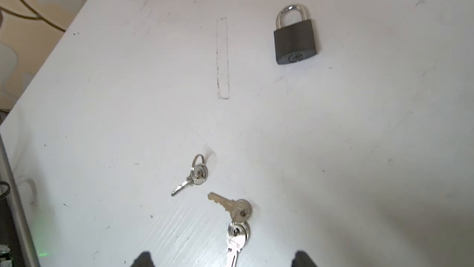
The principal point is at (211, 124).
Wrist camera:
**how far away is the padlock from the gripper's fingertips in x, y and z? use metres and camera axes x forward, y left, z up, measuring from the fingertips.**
(0.109, -0.059, 0.112)

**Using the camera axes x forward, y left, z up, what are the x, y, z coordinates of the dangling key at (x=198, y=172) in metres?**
(0.218, 0.022, -0.040)

